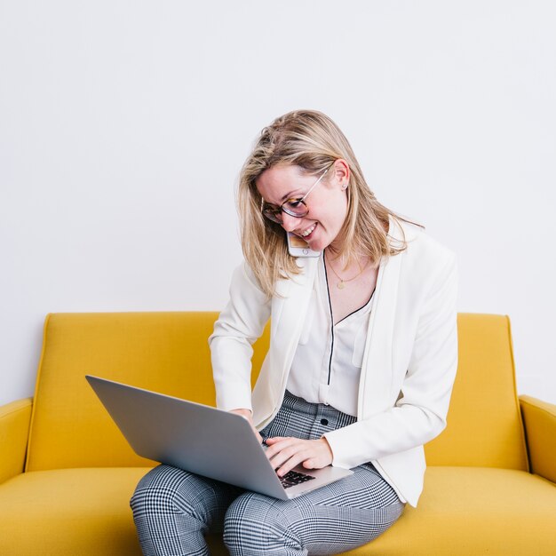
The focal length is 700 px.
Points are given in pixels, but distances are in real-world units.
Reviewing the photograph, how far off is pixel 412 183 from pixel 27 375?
4.53 ft

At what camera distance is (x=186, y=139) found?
7.27 ft

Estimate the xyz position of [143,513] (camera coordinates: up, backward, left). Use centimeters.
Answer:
(-44, -130, 25)

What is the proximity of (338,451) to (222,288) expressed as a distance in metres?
0.95

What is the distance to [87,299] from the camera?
223cm

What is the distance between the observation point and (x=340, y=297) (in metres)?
1.61

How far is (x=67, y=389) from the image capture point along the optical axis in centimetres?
205

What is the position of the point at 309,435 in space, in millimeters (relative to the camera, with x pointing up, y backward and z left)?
(-349, -1541, -70)

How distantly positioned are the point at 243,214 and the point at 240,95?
29.0 inches

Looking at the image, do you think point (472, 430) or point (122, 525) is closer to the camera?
point (122, 525)

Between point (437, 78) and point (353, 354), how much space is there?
3.66 ft

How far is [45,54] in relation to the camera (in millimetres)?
2197

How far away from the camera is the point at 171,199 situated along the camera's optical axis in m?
2.22

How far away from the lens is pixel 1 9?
7.18 ft

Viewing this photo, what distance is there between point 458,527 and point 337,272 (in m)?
0.62

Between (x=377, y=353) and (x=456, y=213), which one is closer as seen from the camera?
(x=377, y=353)

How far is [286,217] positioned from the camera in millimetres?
1509

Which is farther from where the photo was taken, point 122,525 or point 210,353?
point 210,353

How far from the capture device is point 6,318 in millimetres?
2229

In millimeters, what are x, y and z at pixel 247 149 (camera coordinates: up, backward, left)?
(407, -2209, 97)

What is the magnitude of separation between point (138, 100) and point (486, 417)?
4.71 ft
